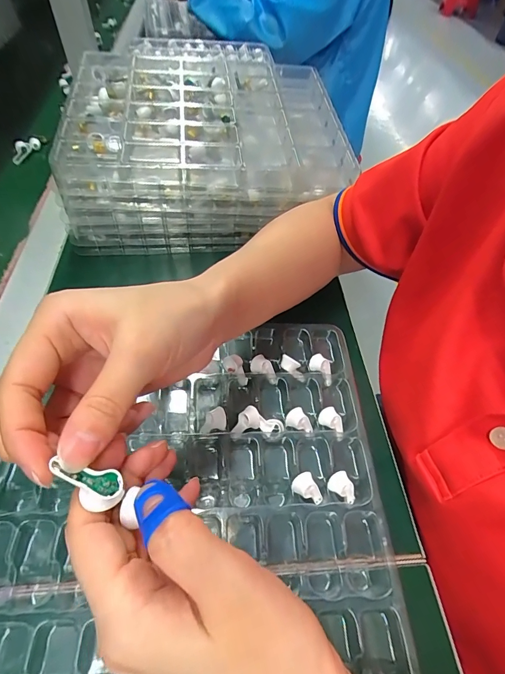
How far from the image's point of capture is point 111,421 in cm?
15.0

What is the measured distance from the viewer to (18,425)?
13.8 cm

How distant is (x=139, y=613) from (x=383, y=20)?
114.4 cm

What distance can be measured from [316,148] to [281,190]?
0.081m

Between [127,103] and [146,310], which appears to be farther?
[127,103]

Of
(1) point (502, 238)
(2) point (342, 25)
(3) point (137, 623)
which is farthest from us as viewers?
(2) point (342, 25)

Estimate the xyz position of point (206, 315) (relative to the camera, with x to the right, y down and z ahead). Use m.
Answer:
(-0.023, -0.011, 0.183)

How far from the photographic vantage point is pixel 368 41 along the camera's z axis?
854 millimetres

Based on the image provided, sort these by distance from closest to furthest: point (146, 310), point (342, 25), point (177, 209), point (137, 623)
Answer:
point (137, 623) → point (146, 310) → point (177, 209) → point (342, 25)

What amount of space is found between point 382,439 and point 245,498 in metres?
0.119

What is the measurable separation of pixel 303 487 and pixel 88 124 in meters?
0.402

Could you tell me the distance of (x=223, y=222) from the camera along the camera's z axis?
391 mm

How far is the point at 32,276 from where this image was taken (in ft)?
1.244

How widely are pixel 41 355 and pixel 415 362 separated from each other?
22.2 centimetres

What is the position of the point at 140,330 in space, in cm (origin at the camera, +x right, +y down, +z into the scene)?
(-4.9, -0.3, 16.0)

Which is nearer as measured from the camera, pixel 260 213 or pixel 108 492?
pixel 108 492

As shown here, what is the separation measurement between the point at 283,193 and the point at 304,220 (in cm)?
7.9

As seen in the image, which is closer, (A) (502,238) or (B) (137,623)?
(B) (137,623)

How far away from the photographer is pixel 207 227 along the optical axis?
393 mm

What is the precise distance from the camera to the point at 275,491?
0.256m

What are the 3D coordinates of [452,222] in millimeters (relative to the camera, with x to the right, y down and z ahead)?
(131, -74, 240)

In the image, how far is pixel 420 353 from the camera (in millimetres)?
245

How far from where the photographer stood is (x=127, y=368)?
152mm
